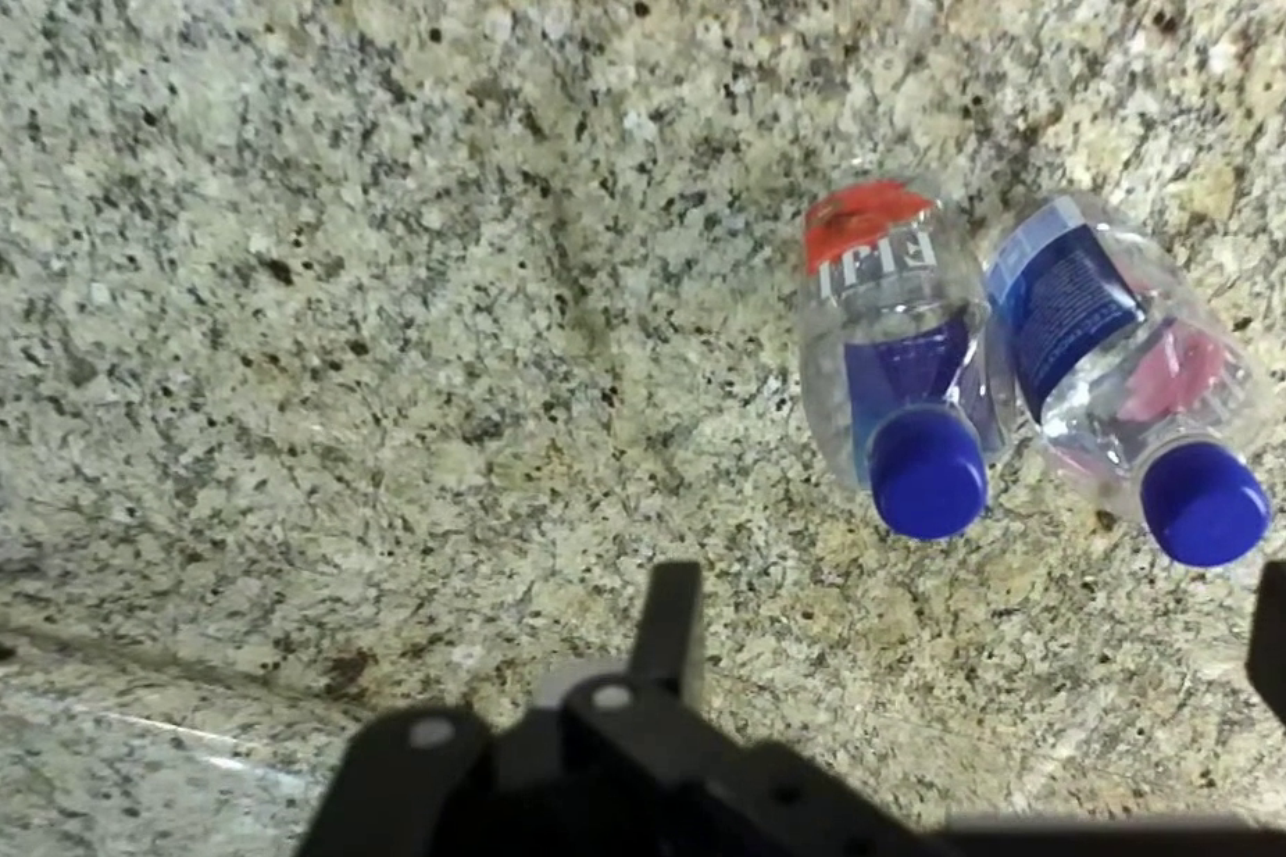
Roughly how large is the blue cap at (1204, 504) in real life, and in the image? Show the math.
Physical size ≈ 3.4 cm
Edges: (1176, 447), (1232, 560)
Size in pixels = √((1232 - 1176)² + (560 - 447)²) = 126 px
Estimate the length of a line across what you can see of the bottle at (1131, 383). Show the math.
Physical size ≈ 6.3 cm
Edges: (1048, 452), (1214, 316)
Size in pixels = √((1214 - 1048)² + (452 - 316)²) = 215 px
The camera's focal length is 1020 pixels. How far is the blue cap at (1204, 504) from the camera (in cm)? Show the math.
Depth = focal length · physical size / size in pixels = 1020 · 3.4 / 126 = 27.5 cm
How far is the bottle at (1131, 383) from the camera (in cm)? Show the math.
Depth = focal length · physical size / size in pixels = 1020 · 6.3 / 215 = 29.9 cm
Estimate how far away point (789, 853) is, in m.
0.08
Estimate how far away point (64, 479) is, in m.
0.47
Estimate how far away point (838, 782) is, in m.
0.09
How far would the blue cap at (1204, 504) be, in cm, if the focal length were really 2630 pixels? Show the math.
Depth = focal length · physical size / size in pixels = 2630 · 3.4 / 126 = 71.0 cm
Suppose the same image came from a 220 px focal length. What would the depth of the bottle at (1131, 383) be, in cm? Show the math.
Depth = focal length · physical size / size in pixels = 220 · 6.3 / 215 = 6.4 cm
